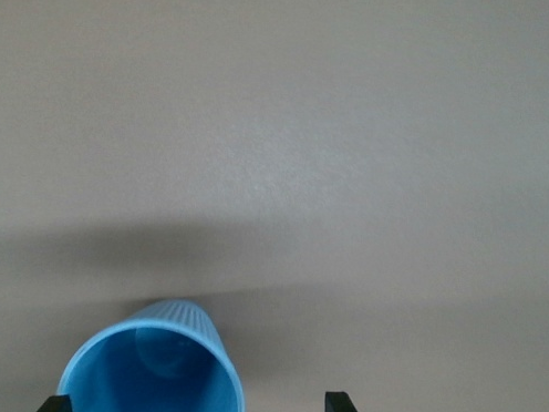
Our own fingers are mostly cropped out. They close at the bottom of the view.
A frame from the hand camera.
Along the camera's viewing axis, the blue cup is 26 cm out.
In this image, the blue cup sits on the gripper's left.
